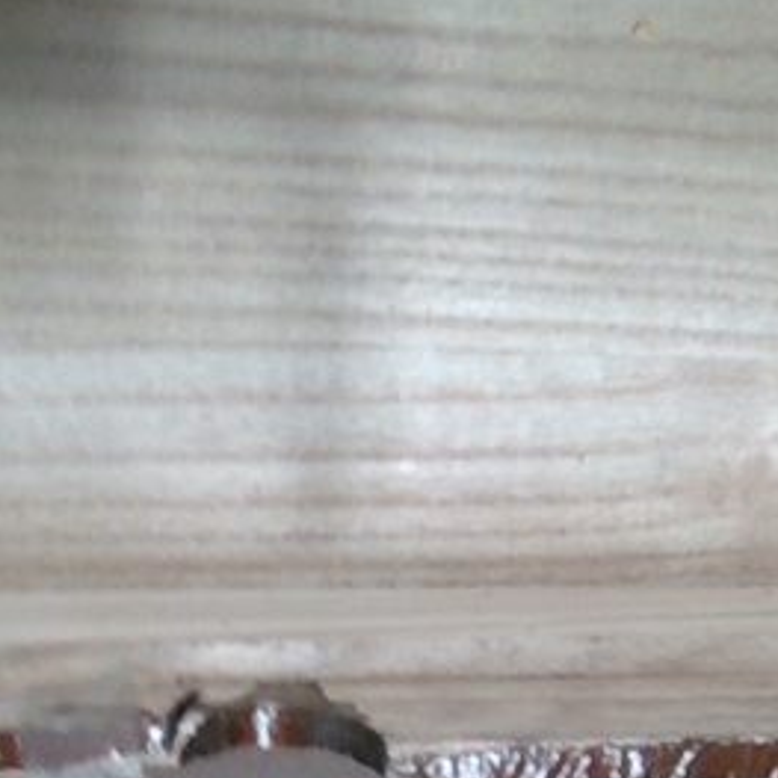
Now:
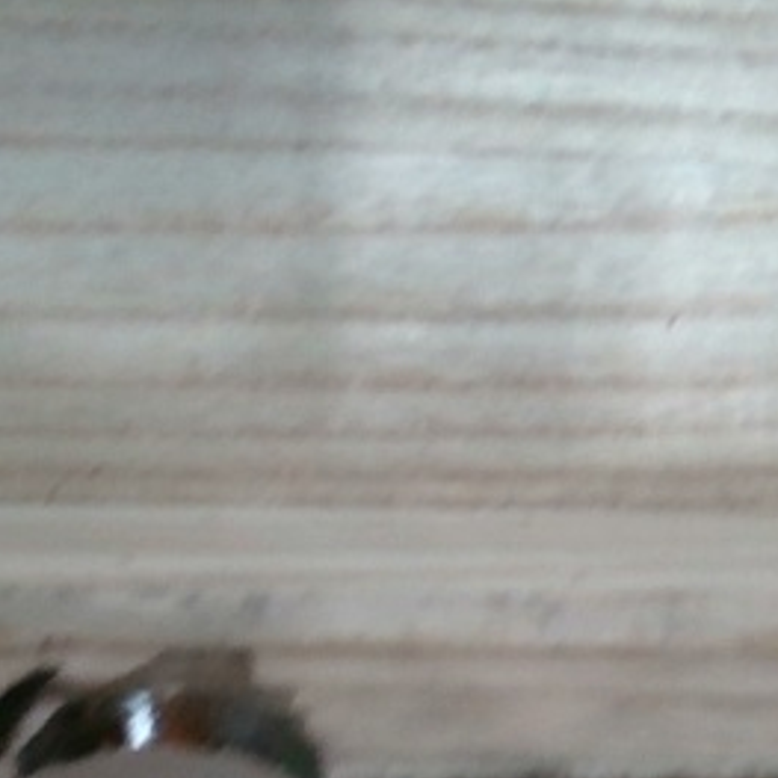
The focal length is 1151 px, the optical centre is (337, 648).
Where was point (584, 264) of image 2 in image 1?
[521, 421]
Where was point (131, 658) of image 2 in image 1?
[240, 687]
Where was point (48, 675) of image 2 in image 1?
[195, 697]
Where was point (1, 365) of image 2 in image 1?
[123, 493]
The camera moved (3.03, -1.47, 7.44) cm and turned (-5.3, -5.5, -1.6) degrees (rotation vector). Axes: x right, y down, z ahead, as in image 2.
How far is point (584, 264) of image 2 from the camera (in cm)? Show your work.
Match in image 1: (521, 421)
Lens distortion: small
Without the rotation = (521, 421) rotated by (5.3, 5.5, 1.6) degrees = (650, 309)
Disparity in x = 650 - 584 = 66 px
Pixels from centre = 650 - 337 = 313 px
Depth = (focal length * move right - pixels from centre * move ahead) / disparity = (1151 * 3.03 - 313 * 7.44) / 66 = (3487.53 - 2328.72) / 66 = 1158.81 / 66 = 17.6 cm
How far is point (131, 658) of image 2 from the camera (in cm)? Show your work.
Match in image 1: (240, 687)
Lens distortion: small
Without the rotation = (240, 687) rotated by (5.3, 5.5, 1.6) degrees = (351, 579)
Disparity in x = 351 - 131 = 220 px
Pixels from centre = 351 - 337 = 14 px
Depth = (focal length * move right - pixels from centre * move ahead) / disparity = (1151 * 3.03 - 14 * 7.44) / 220 = (3487.53 - 104.16) / 220 = 3383.37 / 220 = 15.4 cm
